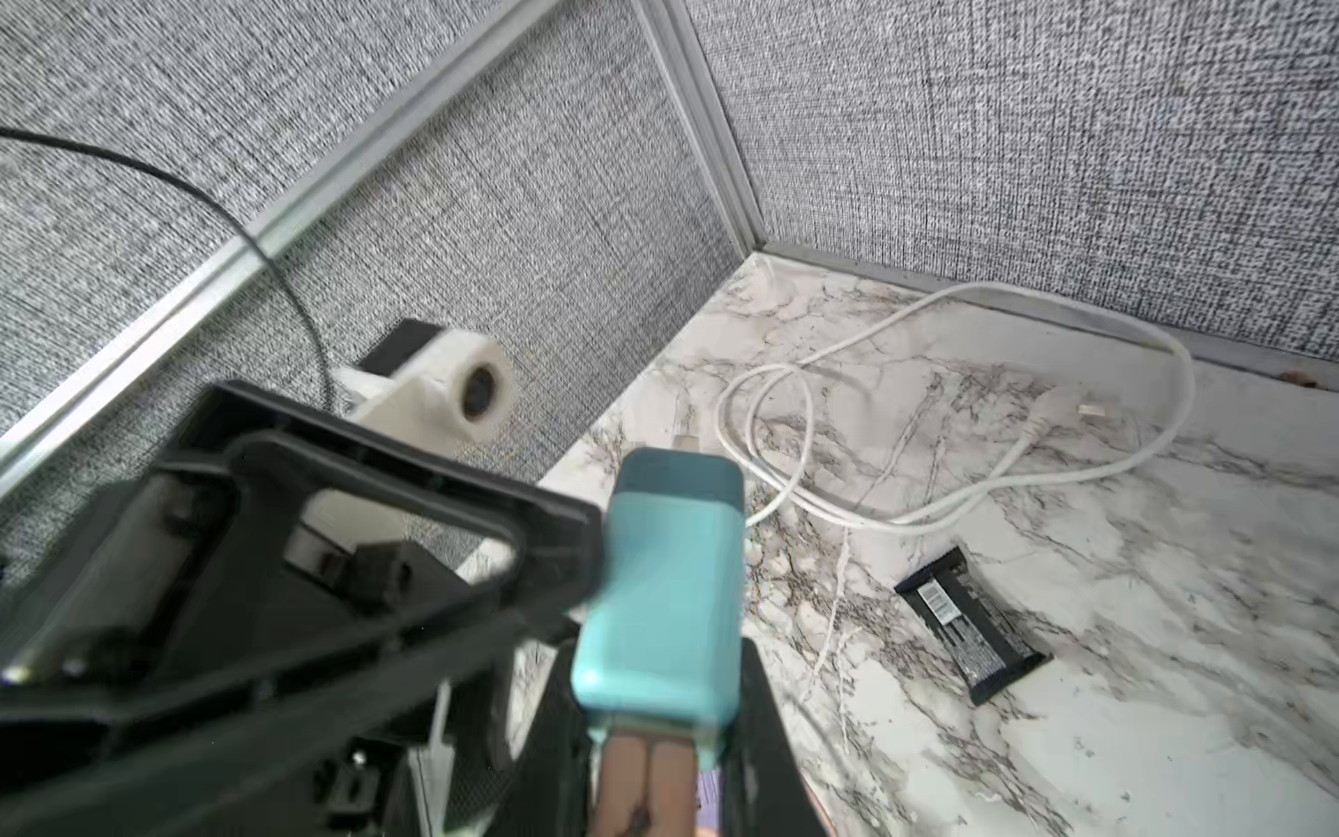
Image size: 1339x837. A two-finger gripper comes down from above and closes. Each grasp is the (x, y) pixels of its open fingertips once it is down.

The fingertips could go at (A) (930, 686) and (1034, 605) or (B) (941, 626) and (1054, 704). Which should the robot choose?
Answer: A

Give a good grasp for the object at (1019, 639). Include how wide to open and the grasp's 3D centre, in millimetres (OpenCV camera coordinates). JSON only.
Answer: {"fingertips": [[923, 649], [1011, 597]], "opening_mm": 69, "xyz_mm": [222, 143, 329]}

